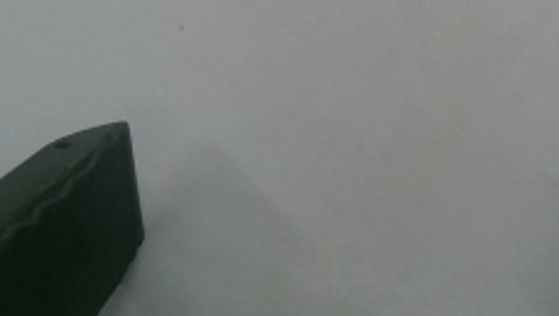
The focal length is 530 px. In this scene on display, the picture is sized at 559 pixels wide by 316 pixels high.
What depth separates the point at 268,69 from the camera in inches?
4.38

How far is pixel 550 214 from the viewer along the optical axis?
0.307 feet

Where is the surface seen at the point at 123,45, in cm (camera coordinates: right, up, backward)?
(-3.3, 2.4, -11.8)

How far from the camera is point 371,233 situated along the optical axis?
3.83 inches

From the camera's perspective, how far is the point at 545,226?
9.3cm

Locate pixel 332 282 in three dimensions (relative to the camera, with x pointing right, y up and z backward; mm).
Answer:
(10, -22, -95)

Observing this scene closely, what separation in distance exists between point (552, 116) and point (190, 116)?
0.073 metres

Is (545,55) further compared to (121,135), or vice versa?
(545,55)

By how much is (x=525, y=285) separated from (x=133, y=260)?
0.070m

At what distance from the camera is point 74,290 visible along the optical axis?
72mm

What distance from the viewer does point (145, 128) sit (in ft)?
0.362

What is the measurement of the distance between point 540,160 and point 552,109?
0.038 feet

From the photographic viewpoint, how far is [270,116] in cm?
10.8

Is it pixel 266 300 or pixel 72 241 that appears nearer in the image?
pixel 72 241

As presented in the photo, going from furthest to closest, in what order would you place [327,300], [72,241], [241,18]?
[241,18] → [327,300] → [72,241]

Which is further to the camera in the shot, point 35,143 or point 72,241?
point 35,143

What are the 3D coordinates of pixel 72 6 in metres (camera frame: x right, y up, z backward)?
(-0.046, 0.034, -0.123)

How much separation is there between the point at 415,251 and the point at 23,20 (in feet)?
0.320

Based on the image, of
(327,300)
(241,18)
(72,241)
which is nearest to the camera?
(72,241)

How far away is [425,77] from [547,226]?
3.7cm

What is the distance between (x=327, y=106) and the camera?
10.7 centimetres

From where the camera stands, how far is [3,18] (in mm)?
124
